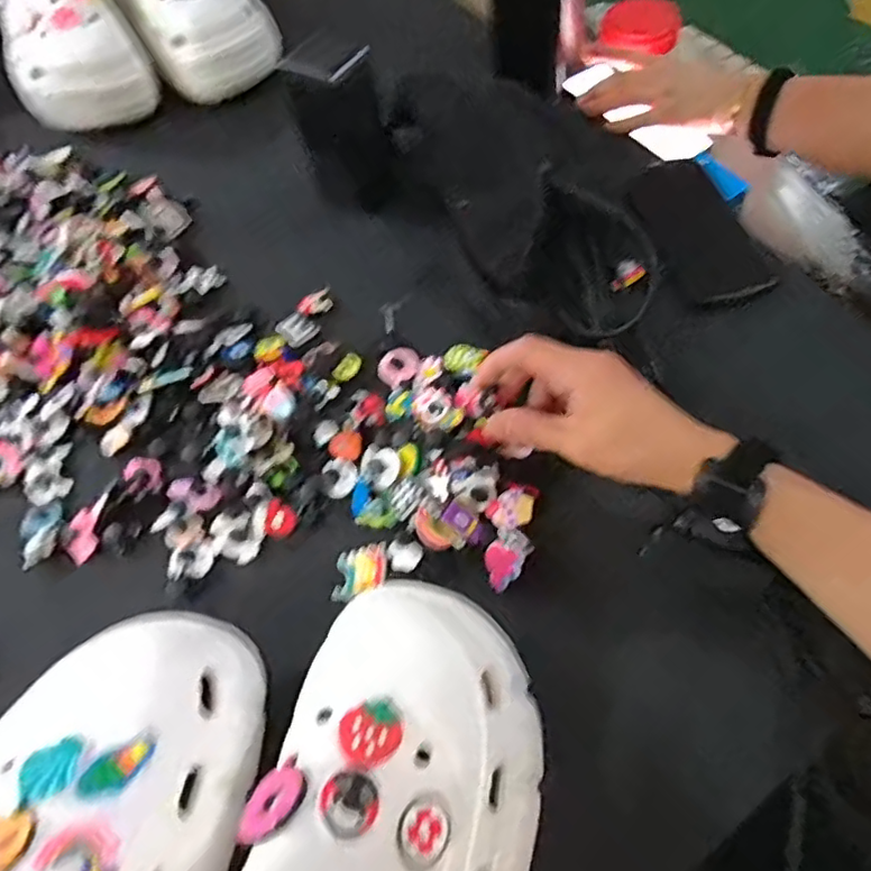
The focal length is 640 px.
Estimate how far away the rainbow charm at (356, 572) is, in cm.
39.2
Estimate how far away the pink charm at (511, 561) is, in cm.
38.8
